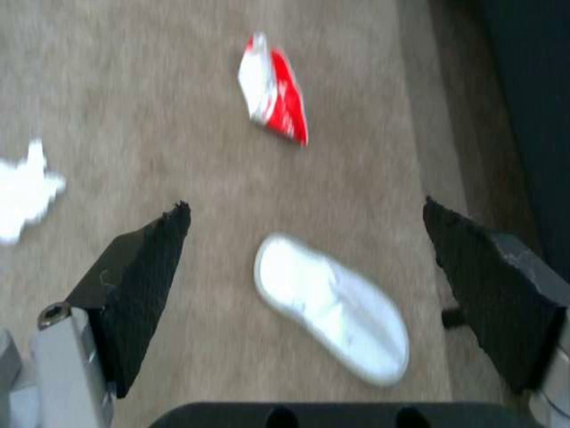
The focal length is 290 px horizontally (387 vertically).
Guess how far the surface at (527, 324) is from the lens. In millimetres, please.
77 millimetres
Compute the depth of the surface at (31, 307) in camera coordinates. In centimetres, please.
32.1 centimetres
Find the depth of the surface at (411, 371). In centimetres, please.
47.8 centimetres
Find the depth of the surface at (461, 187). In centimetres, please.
64.6 centimetres
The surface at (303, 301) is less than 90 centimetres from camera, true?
yes
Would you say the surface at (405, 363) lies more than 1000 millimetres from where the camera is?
no
